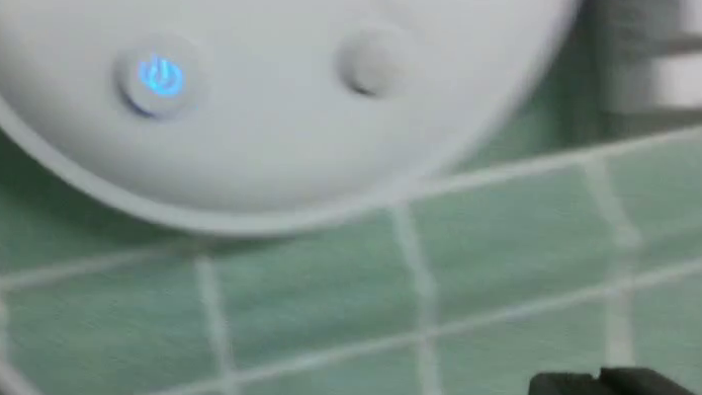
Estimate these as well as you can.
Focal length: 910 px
| the blue-lit power button at (159, 69) width across | 1.7 centimeters |
| the blue-lit power button at (159, 69) depth (from camera) | 17.7 centimeters |
